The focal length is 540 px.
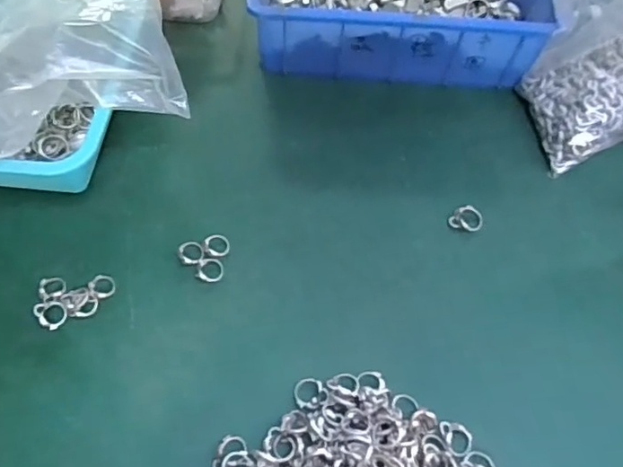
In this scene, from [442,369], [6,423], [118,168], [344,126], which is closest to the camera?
[6,423]

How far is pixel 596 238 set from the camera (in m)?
0.49

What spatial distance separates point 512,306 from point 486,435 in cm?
10.4

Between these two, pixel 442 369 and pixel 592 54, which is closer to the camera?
pixel 442 369

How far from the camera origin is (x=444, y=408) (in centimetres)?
41.1

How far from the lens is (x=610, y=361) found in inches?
16.76

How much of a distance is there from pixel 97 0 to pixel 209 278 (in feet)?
0.78

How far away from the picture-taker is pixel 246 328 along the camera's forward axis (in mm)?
418

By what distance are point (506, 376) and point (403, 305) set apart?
91 mm

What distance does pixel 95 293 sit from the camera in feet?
1.36

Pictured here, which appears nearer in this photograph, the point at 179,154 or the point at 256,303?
the point at 256,303

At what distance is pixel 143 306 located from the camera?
42.1 cm

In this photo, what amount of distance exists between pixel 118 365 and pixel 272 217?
173mm

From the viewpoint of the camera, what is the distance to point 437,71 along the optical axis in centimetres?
55.6

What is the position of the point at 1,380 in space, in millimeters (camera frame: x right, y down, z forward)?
(-231, 109, 383)

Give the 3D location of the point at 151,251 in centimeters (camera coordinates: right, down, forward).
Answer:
(-13.6, 1.5, 44.4)

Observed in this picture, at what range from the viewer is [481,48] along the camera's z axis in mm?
533

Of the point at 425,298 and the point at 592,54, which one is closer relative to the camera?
the point at 425,298

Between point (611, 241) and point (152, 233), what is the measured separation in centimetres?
39.7

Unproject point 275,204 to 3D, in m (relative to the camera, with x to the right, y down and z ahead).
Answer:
(-0.034, -0.026, 0.476)

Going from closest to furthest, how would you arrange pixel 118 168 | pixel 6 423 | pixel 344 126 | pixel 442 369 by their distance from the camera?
pixel 6 423 < pixel 442 369 < pixel 118 168 < pixel 344 126

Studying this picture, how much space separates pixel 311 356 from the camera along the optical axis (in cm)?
41.5

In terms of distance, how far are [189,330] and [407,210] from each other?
0.22 m
